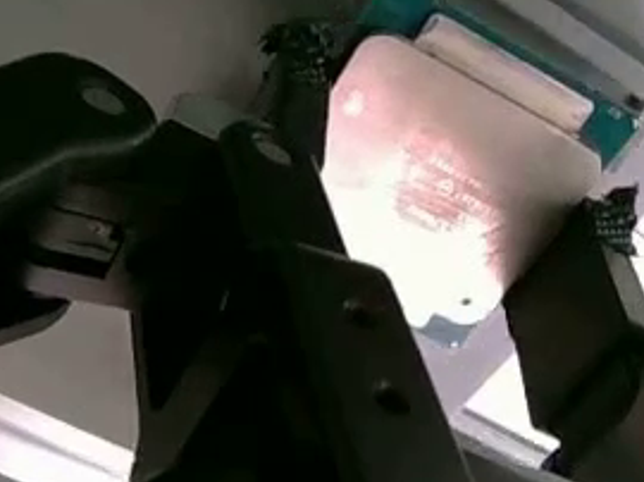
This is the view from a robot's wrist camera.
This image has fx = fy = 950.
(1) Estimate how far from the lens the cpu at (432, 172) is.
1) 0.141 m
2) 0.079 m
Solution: 1
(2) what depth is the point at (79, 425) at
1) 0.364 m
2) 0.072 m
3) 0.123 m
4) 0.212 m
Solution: 4
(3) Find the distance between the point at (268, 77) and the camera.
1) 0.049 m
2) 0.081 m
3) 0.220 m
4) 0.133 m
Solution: 4
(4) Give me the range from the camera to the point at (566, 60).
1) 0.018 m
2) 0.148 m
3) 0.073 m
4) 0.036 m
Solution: 2
